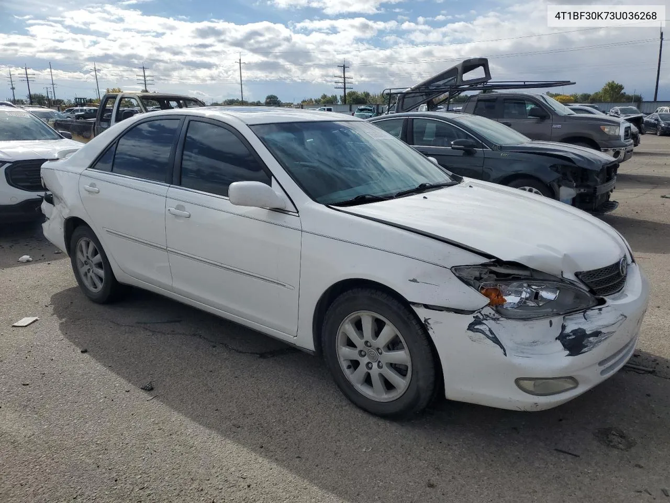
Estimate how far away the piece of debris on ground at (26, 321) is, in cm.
460.5
